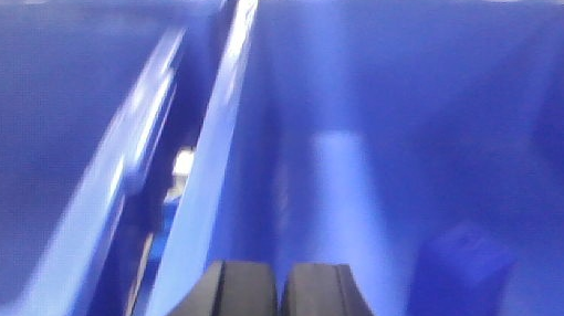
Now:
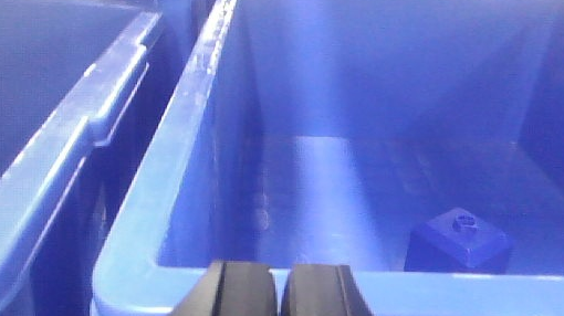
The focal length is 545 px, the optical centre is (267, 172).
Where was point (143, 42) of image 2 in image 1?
[170, 65]
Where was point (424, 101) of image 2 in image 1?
[436, 102]
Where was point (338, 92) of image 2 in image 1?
[353, 94]
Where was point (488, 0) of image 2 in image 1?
[500, 5]
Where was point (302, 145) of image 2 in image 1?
[320, 147]
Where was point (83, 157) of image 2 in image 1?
[122, 198]
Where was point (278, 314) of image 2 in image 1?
on the gripper
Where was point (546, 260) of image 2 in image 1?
[549, 263]
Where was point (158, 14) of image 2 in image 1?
[182, 32]
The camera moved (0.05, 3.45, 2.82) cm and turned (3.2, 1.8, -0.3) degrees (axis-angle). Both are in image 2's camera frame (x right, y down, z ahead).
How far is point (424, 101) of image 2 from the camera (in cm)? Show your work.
Match in image 1: (436, 102)
Lens distortion: small
Without the rotation = (436, 102) rotated by (-3.2, -1.8, 0.3) degrees = (417, 134)
Parallax in y = 134 − 101 = 33 px
Pixels from centre = 134 − 172 = -38 px
Depth = (focal length × move down − pixels from centre × move ahead) / parallax = (545 × 3.45 − (-38) × 2.82) / 33 = (1880.25 − (-107.16)) / 33 = 1987.41 / 33 = 60.2 cm
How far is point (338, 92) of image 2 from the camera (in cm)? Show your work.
Match in image 1: (353, 94)
Lens distortion: small
Without the rotation = (353, 94) rotated by (-3.2, -1.8, 0.3) degrees = (335, 126)
Parallax in y = 126 − 92 = 34 px
Pixels from centre = 126 − 172 = -46 px
Depth = (focal length × move down − pixels from centre × move ahead) / parallax = (545 × 3.45 − (-46) × 2.82) / 34 = (1880.25 − (-129.72)) / 34 = 2009.97 / 34 = 59.1 cm
